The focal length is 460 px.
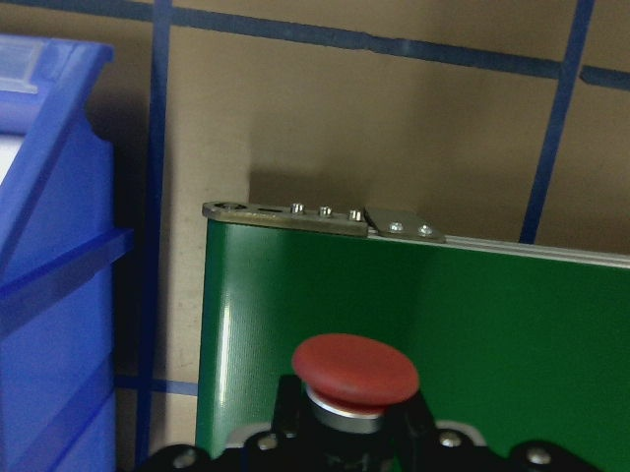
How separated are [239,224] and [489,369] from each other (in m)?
0.150

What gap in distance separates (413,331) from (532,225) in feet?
0.389

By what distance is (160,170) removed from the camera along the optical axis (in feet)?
0.933

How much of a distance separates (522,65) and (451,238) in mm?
119

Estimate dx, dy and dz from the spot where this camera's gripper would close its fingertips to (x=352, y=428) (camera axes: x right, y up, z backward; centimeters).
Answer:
(-0.3, 0.6, 3.8)

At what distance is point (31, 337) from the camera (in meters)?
0.201

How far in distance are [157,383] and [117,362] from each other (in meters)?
0.031

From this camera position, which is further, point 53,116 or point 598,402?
point 598,402

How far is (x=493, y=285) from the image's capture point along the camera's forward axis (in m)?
0.229

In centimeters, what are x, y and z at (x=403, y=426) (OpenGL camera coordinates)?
(2.3, -5.0, -12.1)

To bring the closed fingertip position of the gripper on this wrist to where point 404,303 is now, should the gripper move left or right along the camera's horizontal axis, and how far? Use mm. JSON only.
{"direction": "right", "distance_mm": 31}

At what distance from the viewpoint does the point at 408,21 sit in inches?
10.35

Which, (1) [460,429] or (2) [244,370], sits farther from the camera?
(2) [244,370]

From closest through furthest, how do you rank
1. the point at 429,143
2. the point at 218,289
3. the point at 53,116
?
the point at 53,116, the point at 218,289, the point at 429,143

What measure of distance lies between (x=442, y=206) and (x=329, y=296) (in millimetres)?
106

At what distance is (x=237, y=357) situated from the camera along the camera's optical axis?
0.240 metres

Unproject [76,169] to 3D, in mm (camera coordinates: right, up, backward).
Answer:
(-121, 34, -230)

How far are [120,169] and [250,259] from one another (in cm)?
11.9

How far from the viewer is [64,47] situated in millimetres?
221

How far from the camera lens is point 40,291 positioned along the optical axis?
0.644ft

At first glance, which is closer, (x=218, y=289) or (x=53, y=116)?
(x=53, y=116)

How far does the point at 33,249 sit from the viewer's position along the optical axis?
19.4 cm

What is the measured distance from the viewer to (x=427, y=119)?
276 mm

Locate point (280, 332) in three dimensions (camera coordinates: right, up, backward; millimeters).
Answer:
(-19, -49, -236)

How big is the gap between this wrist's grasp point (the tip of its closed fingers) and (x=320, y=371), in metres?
0.037

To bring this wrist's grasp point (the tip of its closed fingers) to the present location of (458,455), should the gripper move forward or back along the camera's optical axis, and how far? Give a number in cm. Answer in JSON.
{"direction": "back", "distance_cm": 5.4}

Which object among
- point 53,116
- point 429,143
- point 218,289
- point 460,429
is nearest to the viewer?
point 460,429
